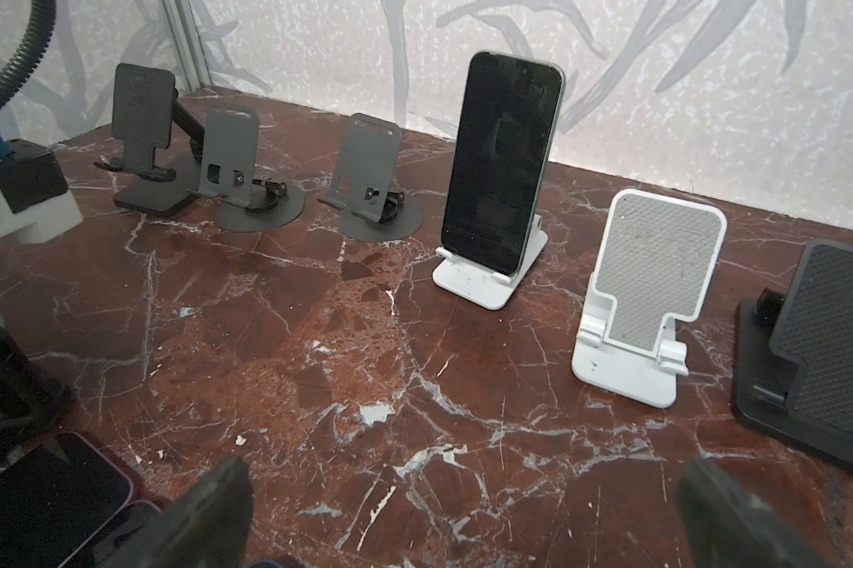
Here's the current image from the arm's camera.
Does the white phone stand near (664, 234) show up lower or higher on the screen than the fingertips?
higher
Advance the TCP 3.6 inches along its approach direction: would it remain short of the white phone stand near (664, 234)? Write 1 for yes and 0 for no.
1
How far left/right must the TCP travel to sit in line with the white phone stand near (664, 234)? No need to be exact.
5 inches to the right
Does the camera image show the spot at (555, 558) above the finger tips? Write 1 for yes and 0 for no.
0
